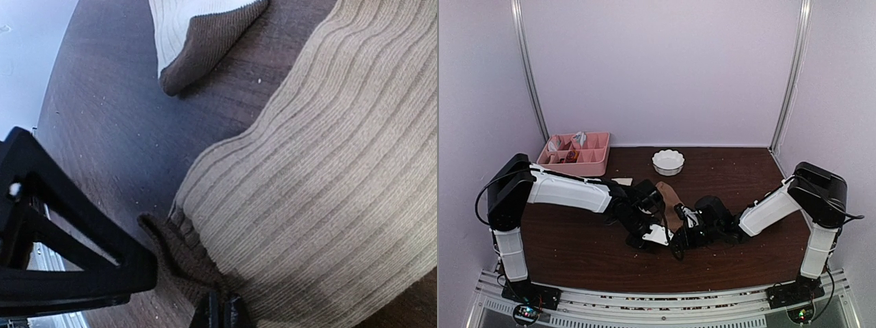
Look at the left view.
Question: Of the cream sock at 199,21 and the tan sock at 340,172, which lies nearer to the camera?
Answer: the tan sock

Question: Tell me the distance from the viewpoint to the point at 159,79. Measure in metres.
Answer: approx. 0.136m

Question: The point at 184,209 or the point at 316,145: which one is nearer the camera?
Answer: the point at 316,145

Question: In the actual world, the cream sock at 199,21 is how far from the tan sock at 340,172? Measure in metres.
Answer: approx. 0.086m

